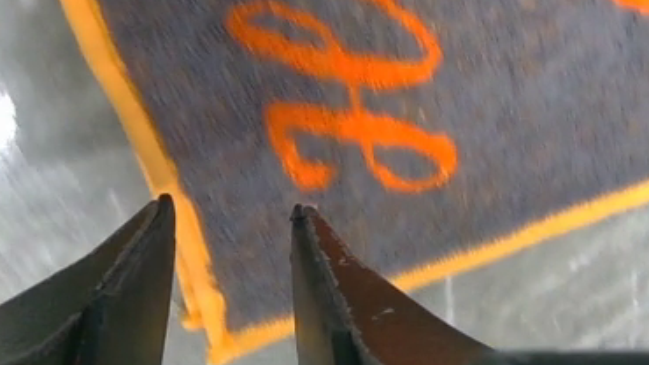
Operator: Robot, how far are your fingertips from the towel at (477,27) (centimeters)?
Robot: 8.2 centimeters
